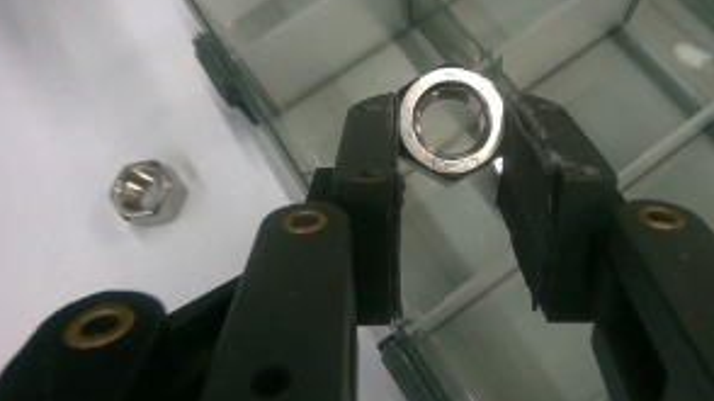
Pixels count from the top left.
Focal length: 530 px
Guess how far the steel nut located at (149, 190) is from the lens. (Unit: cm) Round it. It's about 18 cm away.
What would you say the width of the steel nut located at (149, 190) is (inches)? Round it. About 1 in, judging by the image.
